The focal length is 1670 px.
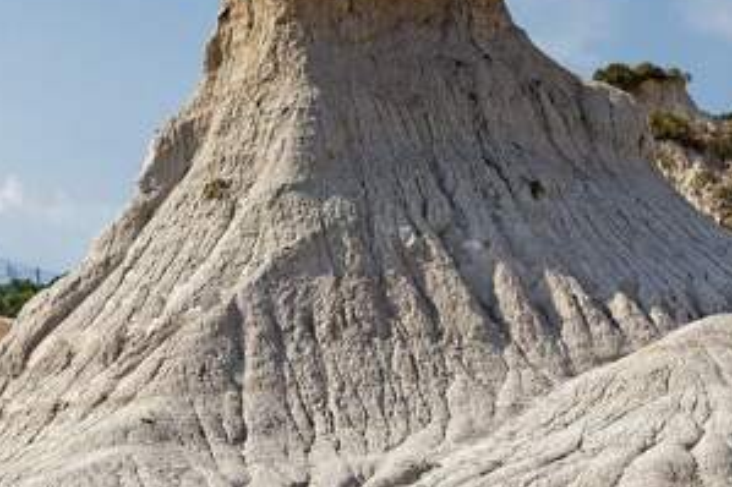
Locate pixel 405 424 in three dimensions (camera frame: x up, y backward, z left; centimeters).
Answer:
(-296, -2729, -64)

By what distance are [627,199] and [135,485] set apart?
13.1m

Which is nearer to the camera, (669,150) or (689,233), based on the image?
(689,233)

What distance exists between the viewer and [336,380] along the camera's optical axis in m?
28.1

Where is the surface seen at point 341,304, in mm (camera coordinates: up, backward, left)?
(-1080, -29479, 431)

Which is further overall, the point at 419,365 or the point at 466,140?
the point at 466,140

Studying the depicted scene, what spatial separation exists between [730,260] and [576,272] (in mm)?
3513

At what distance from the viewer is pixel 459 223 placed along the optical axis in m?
31.6

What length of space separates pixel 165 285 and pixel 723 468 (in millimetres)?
11789

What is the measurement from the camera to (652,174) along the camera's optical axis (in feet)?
118

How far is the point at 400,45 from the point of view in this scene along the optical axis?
34571 mm

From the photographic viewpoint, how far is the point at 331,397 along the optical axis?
1096 inches

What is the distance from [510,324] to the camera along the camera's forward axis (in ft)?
96.3

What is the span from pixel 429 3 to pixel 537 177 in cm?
476

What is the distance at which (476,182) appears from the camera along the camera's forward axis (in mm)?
32749

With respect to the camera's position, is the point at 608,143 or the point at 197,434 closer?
the point at 197,434

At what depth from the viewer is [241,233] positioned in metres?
30.8

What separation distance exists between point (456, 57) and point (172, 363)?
10.3 metres

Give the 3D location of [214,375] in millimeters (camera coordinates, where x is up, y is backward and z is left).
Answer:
(-2217, -28035, 2544)

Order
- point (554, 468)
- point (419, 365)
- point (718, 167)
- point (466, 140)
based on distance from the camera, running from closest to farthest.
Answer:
point (554, 468)
point (419, 365)
point (466, 140)
point (718, 167)

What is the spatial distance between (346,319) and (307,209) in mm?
2701

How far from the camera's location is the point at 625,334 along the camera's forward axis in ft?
95.2

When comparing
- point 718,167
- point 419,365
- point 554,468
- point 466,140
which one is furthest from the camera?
point 718,167
